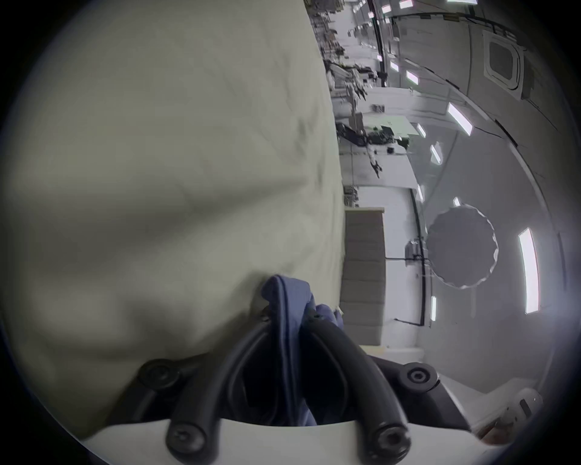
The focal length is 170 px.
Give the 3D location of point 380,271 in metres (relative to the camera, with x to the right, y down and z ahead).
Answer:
(0.683, 0.287, 1.166)

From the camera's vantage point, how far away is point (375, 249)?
1249 mm

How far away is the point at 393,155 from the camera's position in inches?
116.50

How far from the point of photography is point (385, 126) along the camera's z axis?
6.863ft

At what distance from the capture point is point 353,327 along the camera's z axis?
103.9cm

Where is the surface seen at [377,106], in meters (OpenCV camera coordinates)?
(2.869, -4.190, 4.174)

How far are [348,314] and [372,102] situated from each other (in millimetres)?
6190

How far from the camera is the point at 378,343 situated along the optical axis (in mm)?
937

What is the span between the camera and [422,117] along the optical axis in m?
3.90

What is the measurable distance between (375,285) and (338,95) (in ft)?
14.21

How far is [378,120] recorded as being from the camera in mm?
3261

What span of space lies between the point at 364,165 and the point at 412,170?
98.5 centimetres

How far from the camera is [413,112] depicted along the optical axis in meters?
3.89

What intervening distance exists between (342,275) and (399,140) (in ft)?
7.89

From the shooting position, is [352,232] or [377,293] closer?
[377,293]

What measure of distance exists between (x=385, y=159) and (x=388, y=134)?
1.01 meters

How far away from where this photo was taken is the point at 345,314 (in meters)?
1.10

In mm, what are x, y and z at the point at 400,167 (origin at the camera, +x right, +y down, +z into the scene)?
(2151, -1279, 2753)

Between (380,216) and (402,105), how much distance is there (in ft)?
18.63

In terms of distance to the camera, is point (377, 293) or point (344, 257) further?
point (344, 257)
